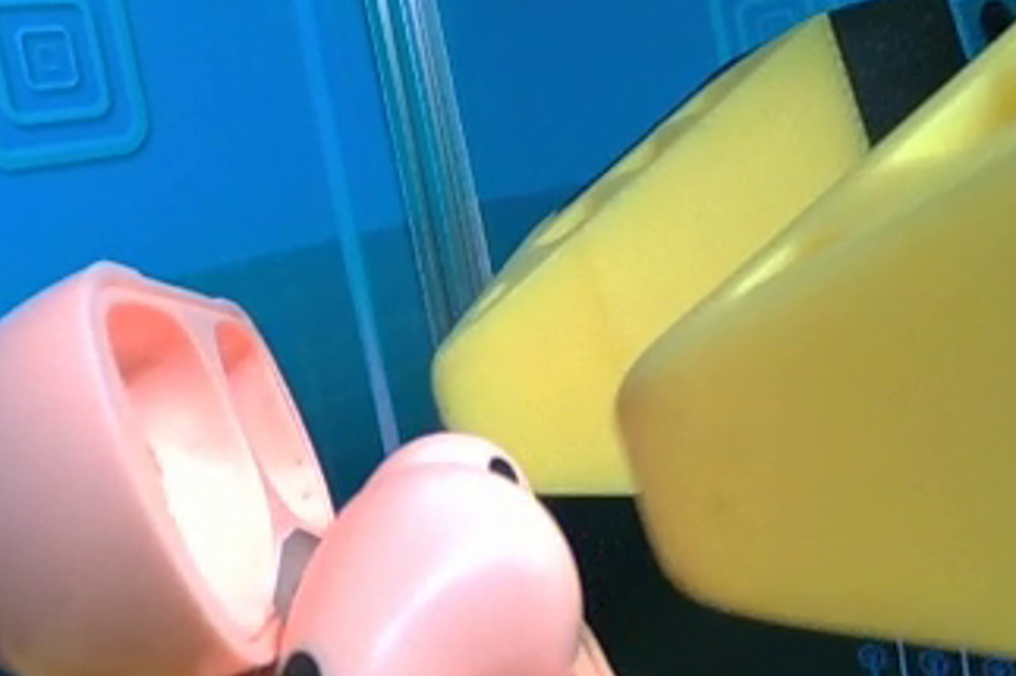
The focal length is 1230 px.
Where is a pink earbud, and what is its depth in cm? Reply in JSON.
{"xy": [435, 624], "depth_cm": 5.8}
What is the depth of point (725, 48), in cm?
72.6
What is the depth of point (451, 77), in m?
0.86
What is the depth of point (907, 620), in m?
0.07
